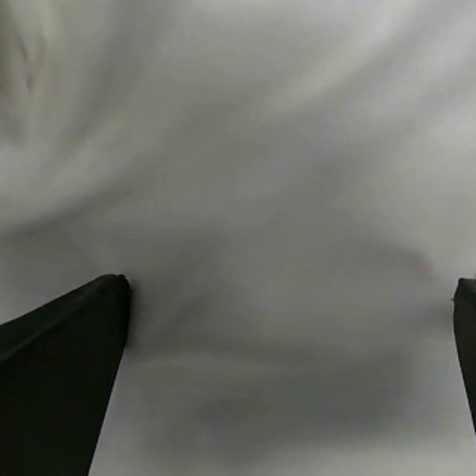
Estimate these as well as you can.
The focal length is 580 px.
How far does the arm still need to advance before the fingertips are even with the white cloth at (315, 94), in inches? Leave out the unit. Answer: 1.6
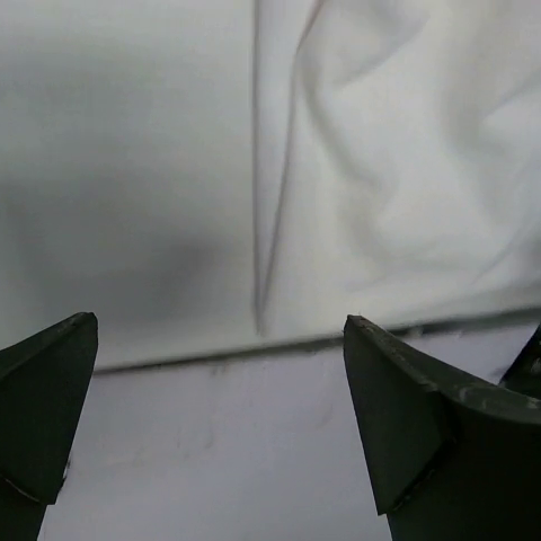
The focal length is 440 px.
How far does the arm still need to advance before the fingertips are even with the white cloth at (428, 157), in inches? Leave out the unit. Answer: 4.8
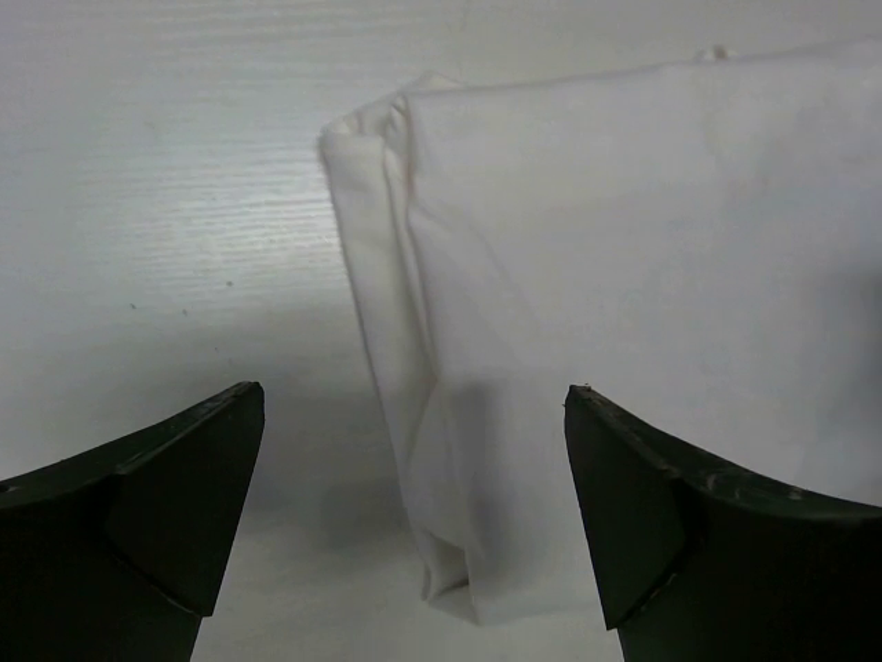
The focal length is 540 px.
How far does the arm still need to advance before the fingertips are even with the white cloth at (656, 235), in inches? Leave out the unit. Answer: 4.8
